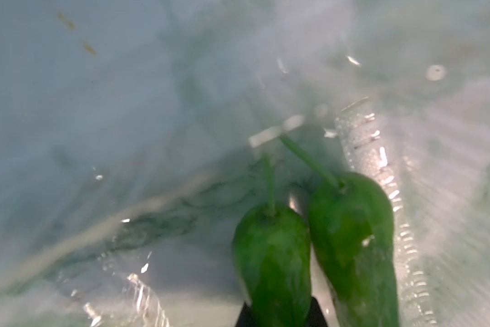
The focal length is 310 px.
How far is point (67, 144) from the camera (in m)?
0.073
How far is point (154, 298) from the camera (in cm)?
9.3
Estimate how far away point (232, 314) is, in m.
0.102
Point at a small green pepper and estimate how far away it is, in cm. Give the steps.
Pixel: (271, 239)
Endpoints: (245, 295), (310, 288)
Size in the image = √((310 − 245)² + (295 − 288)²) = 65 px
True size ≈ 1.7 cm
Distance = focal length × true size / size in the image = 310 × 1.7 / 65 = 8.1 cm
